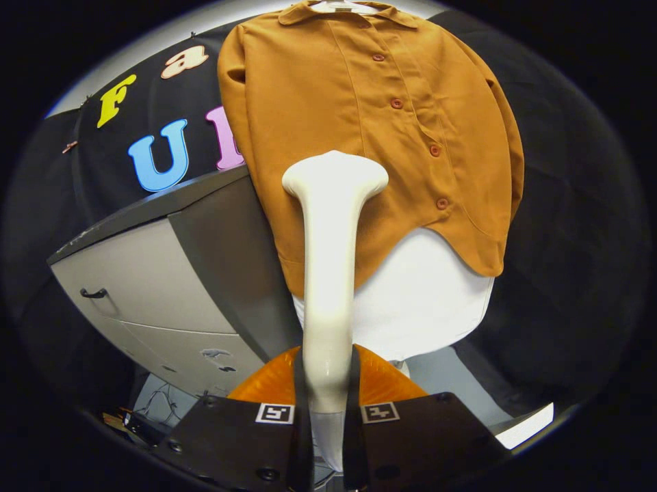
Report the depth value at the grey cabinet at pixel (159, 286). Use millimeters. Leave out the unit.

205

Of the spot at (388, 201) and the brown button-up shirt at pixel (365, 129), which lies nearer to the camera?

brown button-up shirt at pixel (365, 129)

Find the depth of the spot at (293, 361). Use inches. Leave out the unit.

4.4

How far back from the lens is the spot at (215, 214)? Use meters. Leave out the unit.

0.204

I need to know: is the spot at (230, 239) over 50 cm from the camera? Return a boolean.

False

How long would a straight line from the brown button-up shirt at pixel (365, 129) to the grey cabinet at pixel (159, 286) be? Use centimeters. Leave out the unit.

33.8

